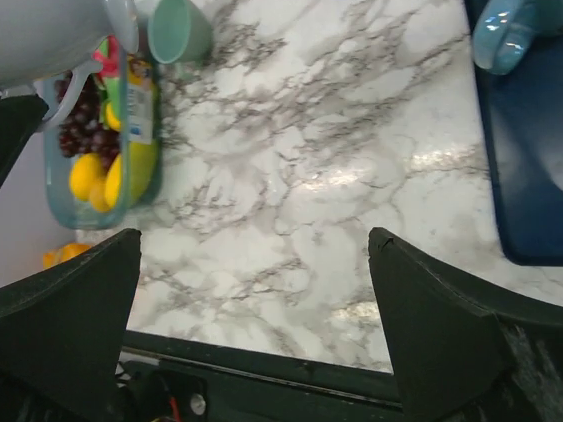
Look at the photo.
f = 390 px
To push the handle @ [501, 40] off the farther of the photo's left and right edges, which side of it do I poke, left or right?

right

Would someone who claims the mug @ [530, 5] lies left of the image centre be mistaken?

yes

